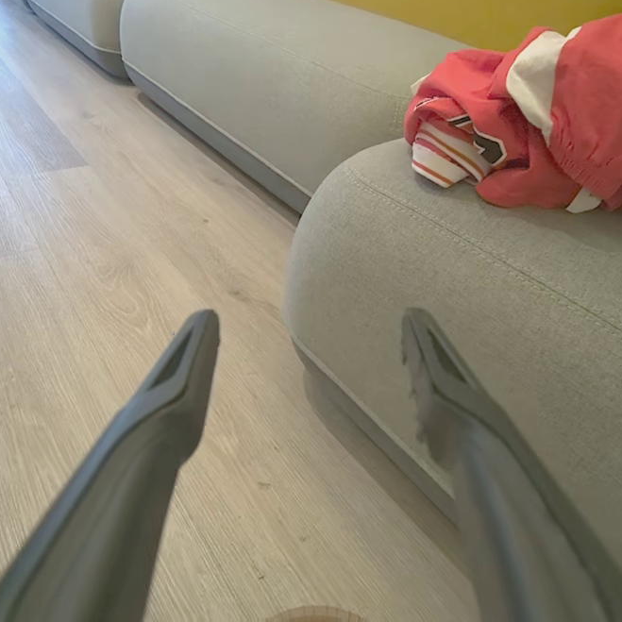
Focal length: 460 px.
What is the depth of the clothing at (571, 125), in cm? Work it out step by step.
Actual size: about 13.9 cm
Edges: (554, 207), (595, 21)
Size in pixels = sqrt((595 - 554)^2 + (207 - 21)^2) = 190 px
Distance from the camera = focal length * actual size / size in pixels = 460 * 13.9 / 190 = 33.7 cm
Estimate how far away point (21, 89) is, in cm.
140.5
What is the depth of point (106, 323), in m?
0.69
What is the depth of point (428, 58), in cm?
85.8
